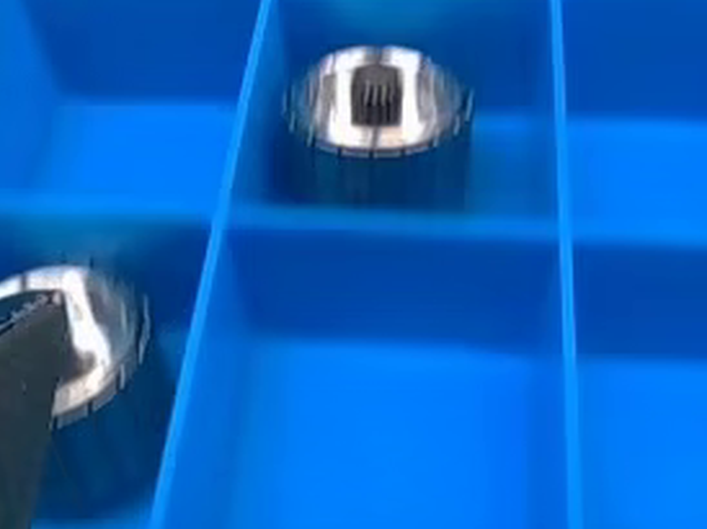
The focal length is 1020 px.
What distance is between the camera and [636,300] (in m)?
0.163

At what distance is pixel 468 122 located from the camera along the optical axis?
18.0 cm

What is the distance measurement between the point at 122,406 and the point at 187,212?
1.25 inches

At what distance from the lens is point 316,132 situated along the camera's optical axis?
177 mm

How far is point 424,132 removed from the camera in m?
0.177

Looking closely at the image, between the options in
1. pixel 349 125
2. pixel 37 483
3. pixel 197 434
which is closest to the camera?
pixel 37 483

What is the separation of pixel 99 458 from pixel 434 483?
5.2cm

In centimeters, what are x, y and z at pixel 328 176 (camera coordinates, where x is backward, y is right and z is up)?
(-17.7, -0.4, 1.5)

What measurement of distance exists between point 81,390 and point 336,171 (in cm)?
5.8

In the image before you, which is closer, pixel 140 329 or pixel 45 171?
pixel 140 329

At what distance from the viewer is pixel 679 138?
7.87 inches

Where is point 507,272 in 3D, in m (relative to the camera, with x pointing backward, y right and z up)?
(-0.160, 0.024, -0.001)

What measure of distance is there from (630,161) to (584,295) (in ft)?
0.151

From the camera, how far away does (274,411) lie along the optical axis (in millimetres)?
170

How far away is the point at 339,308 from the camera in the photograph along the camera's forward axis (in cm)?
17.1

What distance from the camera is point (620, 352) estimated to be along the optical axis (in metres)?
0.172

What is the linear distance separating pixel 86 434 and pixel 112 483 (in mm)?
11

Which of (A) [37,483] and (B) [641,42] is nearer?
(A) [37,483]

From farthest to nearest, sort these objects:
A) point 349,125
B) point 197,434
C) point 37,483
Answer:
1. point 349,125
2. point 197,434
3. point 37,483

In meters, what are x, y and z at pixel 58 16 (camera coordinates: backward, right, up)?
(-0.198, -0.059, 0.049)

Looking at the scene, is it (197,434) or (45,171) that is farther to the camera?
(45,171)

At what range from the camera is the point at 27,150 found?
196mm
